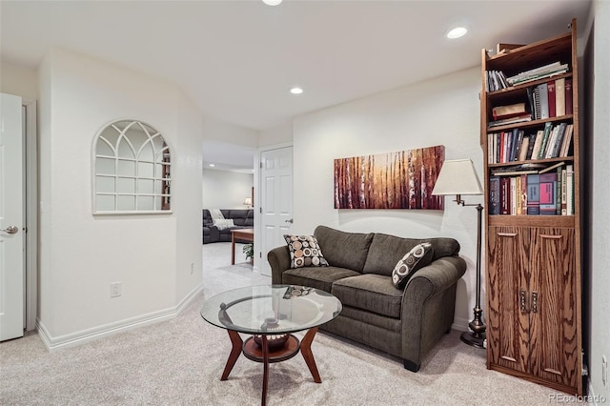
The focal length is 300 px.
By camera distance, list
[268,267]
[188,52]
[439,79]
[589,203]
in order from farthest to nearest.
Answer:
[268,267], [439,79], [188,52], [589,203]

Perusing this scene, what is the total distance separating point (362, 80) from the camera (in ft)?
9.29

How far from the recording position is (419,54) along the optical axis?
2350mm

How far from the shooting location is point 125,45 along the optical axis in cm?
222

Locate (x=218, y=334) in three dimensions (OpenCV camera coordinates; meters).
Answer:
(-0.72, 1.11, 2.49)

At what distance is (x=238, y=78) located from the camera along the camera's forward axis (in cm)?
281

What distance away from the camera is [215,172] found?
9656 mm

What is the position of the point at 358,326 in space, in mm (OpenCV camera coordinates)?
(405, 927, 2227)

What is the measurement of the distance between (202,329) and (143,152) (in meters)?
1.69

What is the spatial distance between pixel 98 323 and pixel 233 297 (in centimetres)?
127

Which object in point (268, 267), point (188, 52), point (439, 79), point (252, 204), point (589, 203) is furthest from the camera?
point (252, 204)

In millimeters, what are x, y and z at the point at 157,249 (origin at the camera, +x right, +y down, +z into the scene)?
(-1392, 437, 2801)

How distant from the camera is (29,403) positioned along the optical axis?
5.33 ft

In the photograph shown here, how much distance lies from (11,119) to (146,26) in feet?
4.74

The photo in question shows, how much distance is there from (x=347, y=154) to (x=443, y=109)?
111 cm

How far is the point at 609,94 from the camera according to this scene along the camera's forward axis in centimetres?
132

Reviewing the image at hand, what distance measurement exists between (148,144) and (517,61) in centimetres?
304

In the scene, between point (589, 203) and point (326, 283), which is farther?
point (326, 283)

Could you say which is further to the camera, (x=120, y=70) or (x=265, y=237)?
(x=265, y=237)

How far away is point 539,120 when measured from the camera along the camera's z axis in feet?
6.14

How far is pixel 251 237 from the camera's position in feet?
17.0

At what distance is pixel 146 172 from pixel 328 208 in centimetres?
199

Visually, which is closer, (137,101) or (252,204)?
(137,101)
